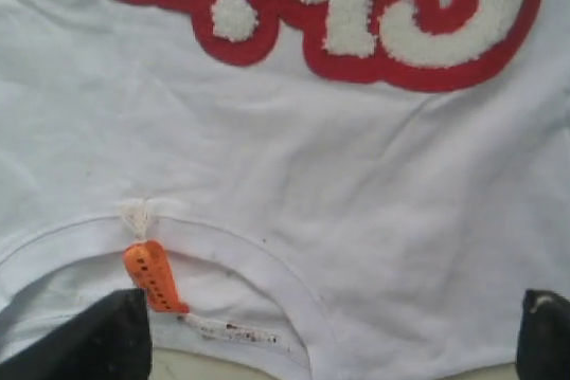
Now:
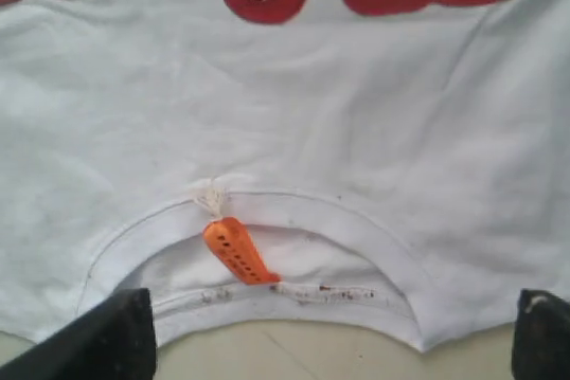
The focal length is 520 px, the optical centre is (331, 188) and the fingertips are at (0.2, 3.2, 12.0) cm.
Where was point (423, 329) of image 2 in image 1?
out of view
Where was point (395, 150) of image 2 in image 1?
[325, 206]
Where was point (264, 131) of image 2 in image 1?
[205, 164]
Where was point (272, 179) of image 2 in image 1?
[204, 211]
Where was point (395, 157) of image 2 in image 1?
[324, 212]
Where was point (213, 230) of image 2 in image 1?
[135, 251]
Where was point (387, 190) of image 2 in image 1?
[309, 241]
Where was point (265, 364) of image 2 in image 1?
out of view
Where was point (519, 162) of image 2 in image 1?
[430, 238]
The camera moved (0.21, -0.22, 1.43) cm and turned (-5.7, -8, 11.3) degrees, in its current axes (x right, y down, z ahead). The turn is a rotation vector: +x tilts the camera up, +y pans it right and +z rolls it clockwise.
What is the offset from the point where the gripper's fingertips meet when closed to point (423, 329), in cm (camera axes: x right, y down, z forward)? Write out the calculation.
Same point in image 1: out of view, so can't triangulate
Depth by eye ~ 26.8 cm
Right of the camera = (x - centre x) * depth / focal length = (423 - 331) * 26.8 / 520 = 4.7 cm
Down from the camera = (y - centre y) * depth / focal length = (329 - 188) * 26.8 / 520 = 7.3 cm
From the fingertips = (right, down, depth) - fingertips = (4.7, 7.3, 26.8) - (0.2, 3.2, 12.0) = (4.5, 4.1, 14.8) cm
Between the fingers? no
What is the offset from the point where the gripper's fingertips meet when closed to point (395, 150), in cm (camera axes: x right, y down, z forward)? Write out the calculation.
Same point in image 1: (325, 206)
Lens distortion: small
Corrected for the turn = (325, 206) rotated by (5.7, 8, -11.3) degrees = (396, 148)
Parallax in y = 148 - 150 = -2 px, too small to triangulate
Depth by eye ~ 24.2 cm
Right of the camera = (x - centre x) * depth / focal length = (395 - 331) * 24.2 / 520 = 3.0 cm
Down from the camera = (y - centre y) * depth / focal length = (150 - 188) * 24.2 / 520 = -1.8 cm
From the fingertips = (right, down, depth) - fingertips = (3.0, -1.8, 24.2) - (0.2, 3.2, 12.0) = (2.8, -5.0, 12.2) cm
Between the fingers? no
